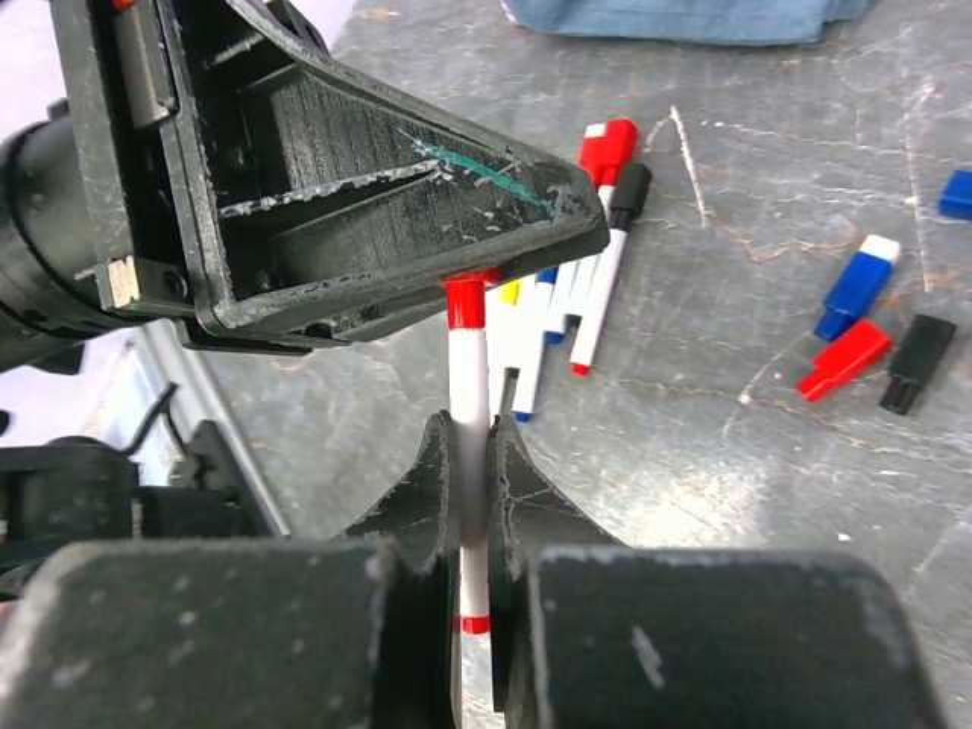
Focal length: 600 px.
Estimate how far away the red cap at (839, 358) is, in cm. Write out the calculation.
Real size ≈ 1.3 cm
Edges: (830, 346), (853, 376)
Size in the image = √((853 − 830)² + (376 − 346)²) = 38 px
Distance = focal length × real size ÷ size in the image = 600 × 1.3 ÷ 38 = 20.5 cm
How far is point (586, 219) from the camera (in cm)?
12.0
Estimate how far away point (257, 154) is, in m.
0.139
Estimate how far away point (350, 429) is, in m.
0.380
